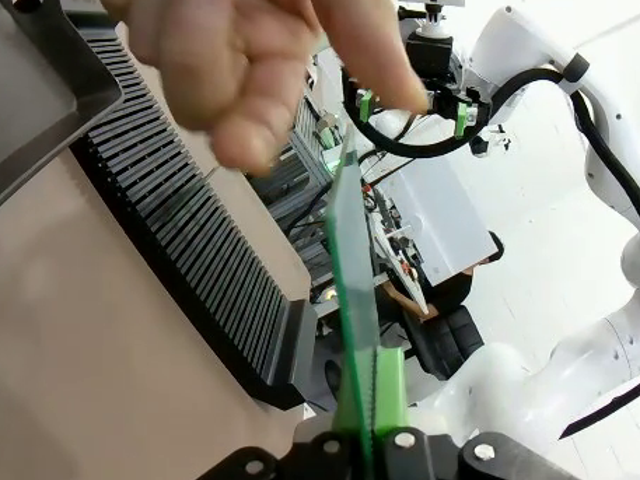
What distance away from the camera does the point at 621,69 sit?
3949 mm

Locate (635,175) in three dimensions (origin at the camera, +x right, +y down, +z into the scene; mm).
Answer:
(491, -101, 685)

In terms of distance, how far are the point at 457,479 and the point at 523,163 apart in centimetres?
449.2

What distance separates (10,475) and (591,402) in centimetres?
79.2

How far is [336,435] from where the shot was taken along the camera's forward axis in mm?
114

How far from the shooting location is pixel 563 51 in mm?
701

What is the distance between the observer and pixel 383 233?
3.05m

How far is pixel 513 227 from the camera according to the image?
4427 millimetres

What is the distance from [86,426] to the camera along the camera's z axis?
14.54 inches

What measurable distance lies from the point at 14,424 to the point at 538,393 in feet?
2.39

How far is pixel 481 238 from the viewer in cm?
267.3

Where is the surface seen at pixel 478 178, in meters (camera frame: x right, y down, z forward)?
(1.366, -0.533, 4.229)

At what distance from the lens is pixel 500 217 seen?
438.6cm

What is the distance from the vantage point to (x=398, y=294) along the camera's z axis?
3.01 m

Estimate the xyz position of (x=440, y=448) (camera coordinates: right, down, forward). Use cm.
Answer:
(2.9, 4.9, 11.2)
